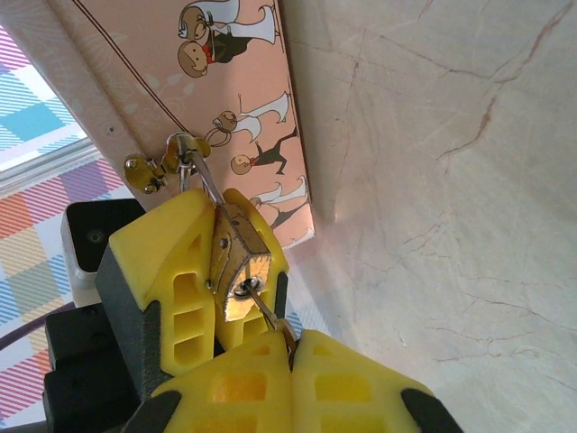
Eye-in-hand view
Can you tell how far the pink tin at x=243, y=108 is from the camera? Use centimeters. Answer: Roughly 16 cm from the viewpoint.
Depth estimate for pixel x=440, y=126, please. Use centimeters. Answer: The depth is 10 cm.
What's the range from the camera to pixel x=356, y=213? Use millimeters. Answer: I'd say 186 mm.
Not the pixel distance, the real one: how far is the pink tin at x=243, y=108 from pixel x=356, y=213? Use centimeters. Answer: 8 cm
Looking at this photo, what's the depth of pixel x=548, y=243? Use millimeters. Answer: Close to 84 mm.
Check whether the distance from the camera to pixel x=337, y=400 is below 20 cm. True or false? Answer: true
